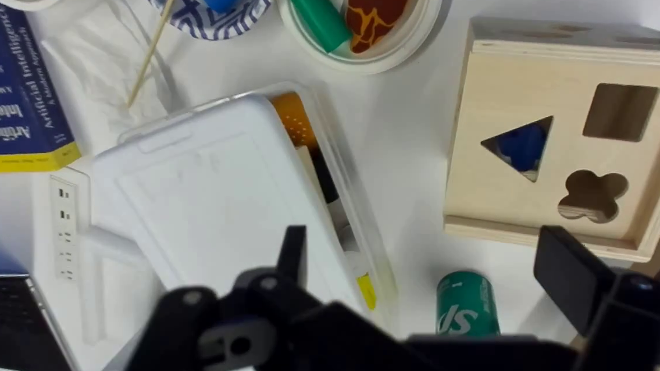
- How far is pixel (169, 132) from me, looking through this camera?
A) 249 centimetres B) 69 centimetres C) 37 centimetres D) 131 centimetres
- C
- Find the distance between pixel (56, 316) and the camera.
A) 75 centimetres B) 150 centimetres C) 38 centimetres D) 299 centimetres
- A
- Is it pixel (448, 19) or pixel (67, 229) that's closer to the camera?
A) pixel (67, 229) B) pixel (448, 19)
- B
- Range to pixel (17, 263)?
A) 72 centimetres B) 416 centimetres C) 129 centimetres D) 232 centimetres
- A
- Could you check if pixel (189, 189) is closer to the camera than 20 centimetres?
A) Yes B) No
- B
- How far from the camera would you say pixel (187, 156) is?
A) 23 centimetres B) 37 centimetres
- B
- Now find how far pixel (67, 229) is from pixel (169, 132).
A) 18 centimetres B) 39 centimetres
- B
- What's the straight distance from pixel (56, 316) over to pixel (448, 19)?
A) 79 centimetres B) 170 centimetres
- A
